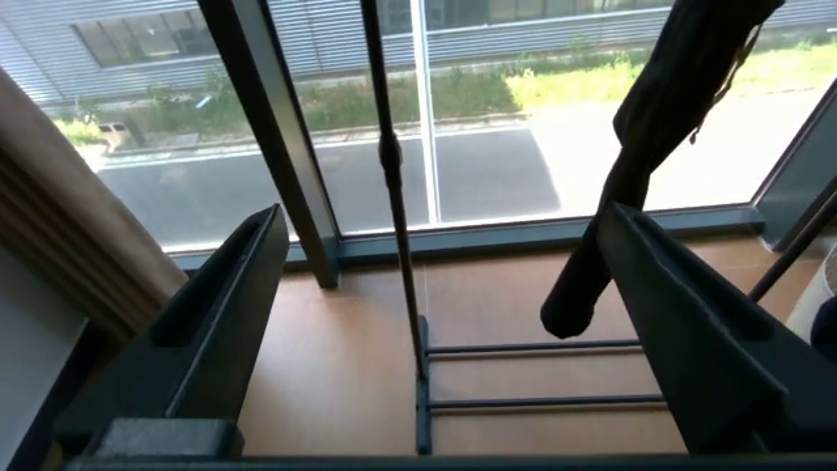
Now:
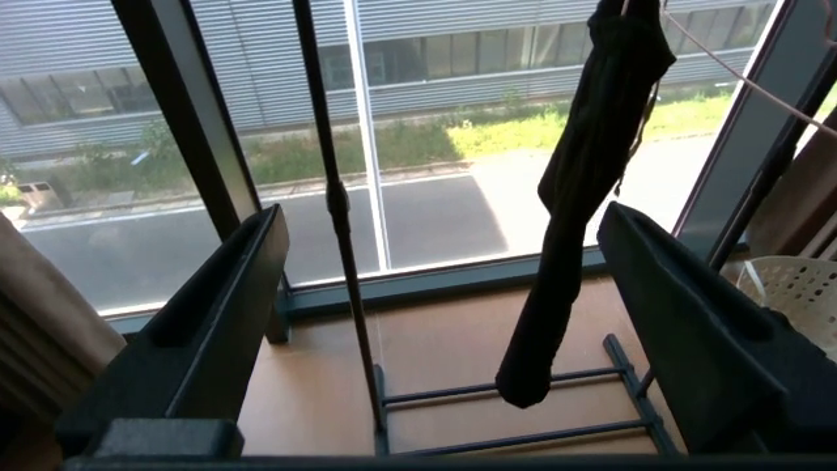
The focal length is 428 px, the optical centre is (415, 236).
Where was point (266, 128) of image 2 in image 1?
[322, 74]
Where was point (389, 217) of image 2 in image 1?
[441, 170]
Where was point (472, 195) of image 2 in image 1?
[529, 149]
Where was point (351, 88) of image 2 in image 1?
[408, 32]
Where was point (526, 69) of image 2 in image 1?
[599, 13]
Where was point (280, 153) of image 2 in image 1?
[335, 100]
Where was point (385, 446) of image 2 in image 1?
[425, 394]
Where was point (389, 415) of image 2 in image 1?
[431, 365]
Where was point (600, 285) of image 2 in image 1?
hidden
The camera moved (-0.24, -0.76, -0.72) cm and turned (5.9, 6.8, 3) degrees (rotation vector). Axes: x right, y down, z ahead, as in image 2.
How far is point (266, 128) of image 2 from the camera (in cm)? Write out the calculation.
Same point in image 1: (322, 74)
Lens distortion: small
Corrected for the turn = (322, 74) rotated by (-5.9, -6.8, -3) degrees = (264, 124)
Parallax in y = 124 − 128 = -4 px, too small to triangulate
Estimated depth ≈ 106.3 cm
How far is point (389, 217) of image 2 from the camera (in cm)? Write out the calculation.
Same point in image 1: (441, 170)
Lens distortion: small
Corrected for the turn = (441, 170) rotated by (-5.9, -6.8, -3) degrees = (388, 215)
Parallax in y = 215 − 217 = -2 px, too small to triangulate
Estimated depth ≈ 134.9 cm
